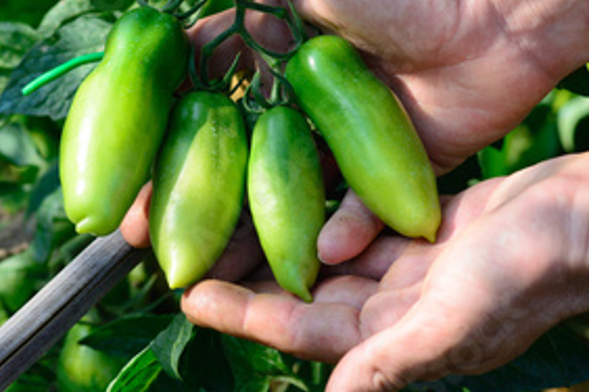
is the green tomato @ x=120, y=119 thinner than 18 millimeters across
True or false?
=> False.
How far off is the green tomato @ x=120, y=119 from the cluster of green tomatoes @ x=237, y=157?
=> ~53 millimeters.
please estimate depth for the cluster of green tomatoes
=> ~613 millimeters.
